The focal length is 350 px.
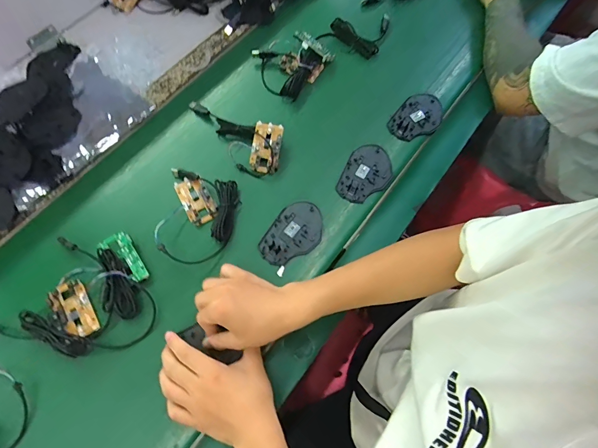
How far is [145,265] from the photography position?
20.08 inches

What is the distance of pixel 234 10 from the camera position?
712 mm

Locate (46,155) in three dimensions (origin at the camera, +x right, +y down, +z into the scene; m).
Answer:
(-0.400, -0.108, 0.553)

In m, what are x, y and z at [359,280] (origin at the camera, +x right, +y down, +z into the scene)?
(0.075, 0.070, 0.430)

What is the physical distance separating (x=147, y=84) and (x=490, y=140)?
81.3 centimetres

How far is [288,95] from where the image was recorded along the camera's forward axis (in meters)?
0.624

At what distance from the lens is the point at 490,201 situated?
38.09 inches

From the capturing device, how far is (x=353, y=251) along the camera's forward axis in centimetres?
52.4

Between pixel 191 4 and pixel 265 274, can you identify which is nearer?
pixel 265 274

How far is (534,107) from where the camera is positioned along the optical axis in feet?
1.827

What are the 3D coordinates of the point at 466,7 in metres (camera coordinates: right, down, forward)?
(0.356, -0.460, 0.742)

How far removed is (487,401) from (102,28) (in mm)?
886

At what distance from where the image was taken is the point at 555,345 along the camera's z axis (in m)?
0.228

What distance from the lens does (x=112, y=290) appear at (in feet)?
1.567

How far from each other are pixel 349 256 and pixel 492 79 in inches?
16.35

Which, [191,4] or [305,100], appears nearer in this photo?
[305,100]

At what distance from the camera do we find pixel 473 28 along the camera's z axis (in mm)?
708

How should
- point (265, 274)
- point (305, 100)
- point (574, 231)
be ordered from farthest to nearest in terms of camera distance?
point (305, 100) > point (265, 274) > point (574, 231)

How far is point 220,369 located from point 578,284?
0.353 metres

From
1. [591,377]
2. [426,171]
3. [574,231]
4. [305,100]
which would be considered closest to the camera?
[591,377]

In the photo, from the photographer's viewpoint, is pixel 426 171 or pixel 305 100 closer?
pixel 426 171

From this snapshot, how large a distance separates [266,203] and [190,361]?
254 mm

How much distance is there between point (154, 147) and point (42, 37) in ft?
1.214
